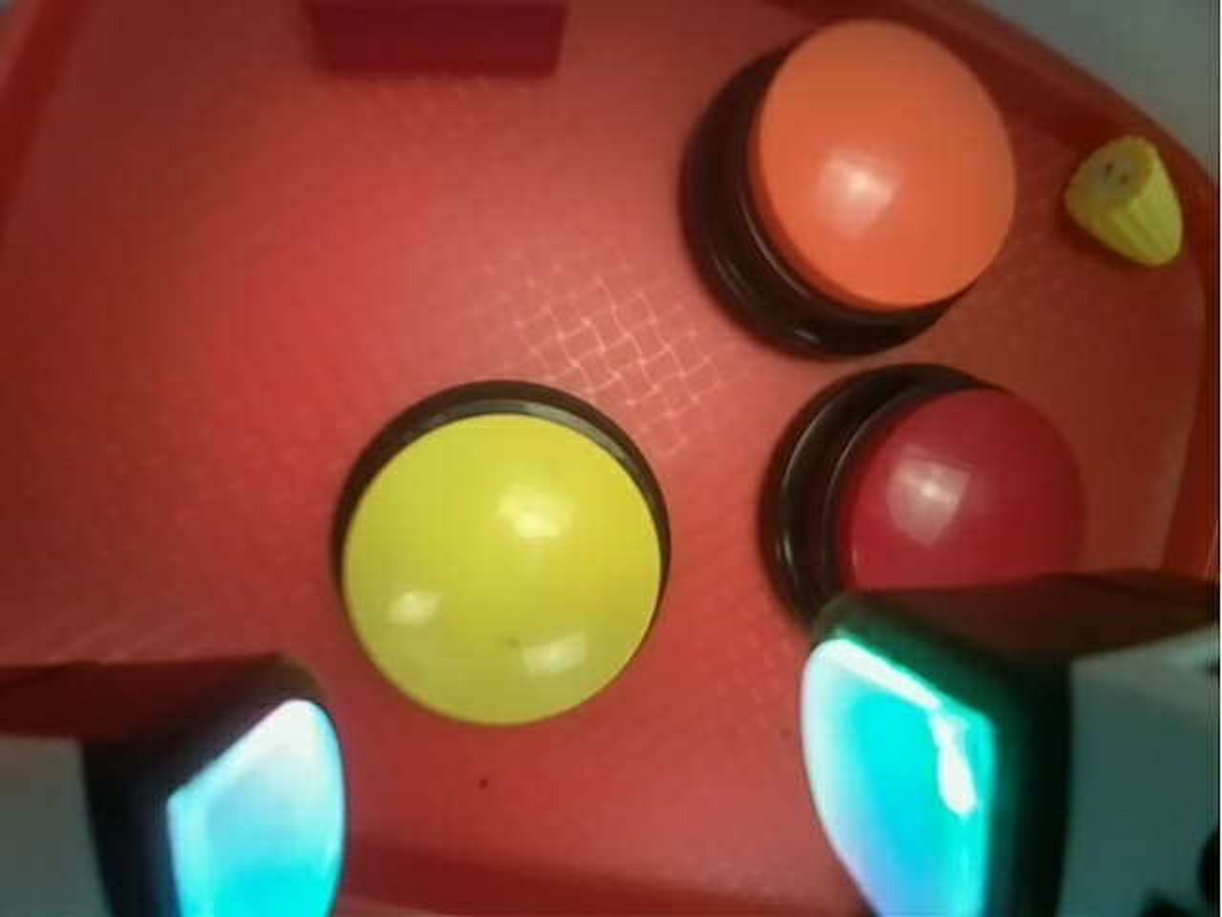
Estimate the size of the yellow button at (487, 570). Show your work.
True span ≈ 7.0 cm
Opposite edges: (342, 570), (659, 570)
Span in the image = 659 − 342 = 317 px
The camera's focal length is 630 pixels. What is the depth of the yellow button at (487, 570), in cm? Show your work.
Depth = focal length × true span ÷ span in the image = 630 × 7.0 ÷ 317 = 13.9 cm
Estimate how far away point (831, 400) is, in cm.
16.8
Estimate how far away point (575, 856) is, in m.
0.179
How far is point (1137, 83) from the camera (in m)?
0.191
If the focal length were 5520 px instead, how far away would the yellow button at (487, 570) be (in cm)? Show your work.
Depth = focal length × true span ÷ span in the image = 5520 × 7.0 ÷ 317 = 121.9 cm
